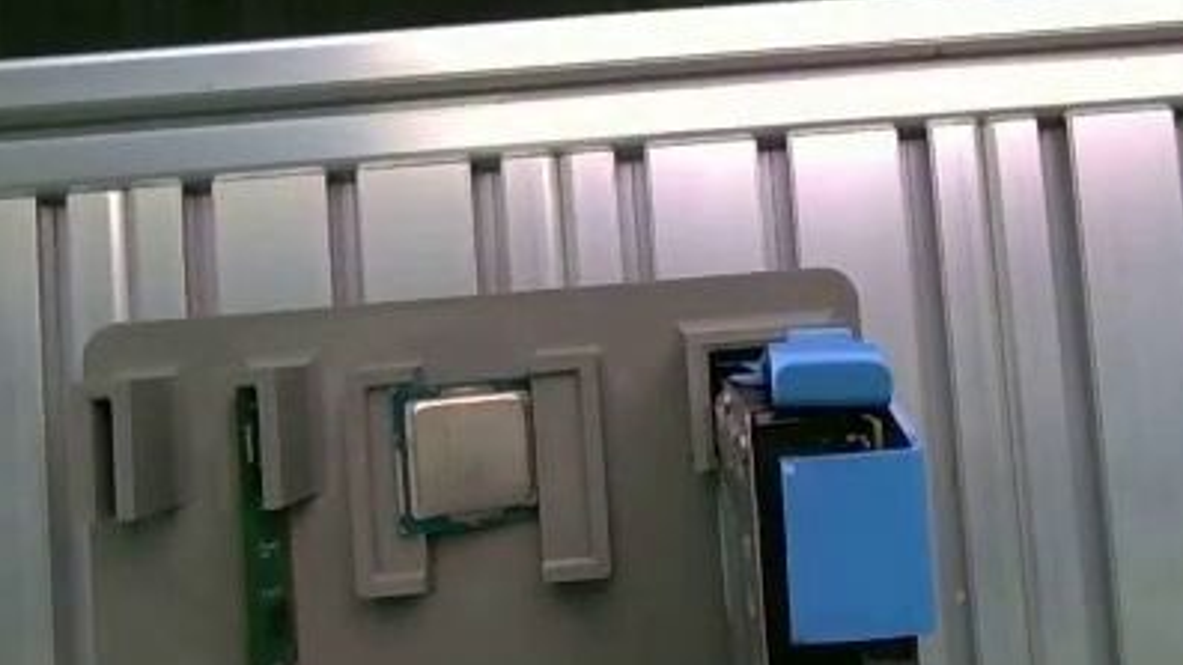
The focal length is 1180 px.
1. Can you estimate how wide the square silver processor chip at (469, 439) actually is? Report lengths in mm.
31 millimetres.
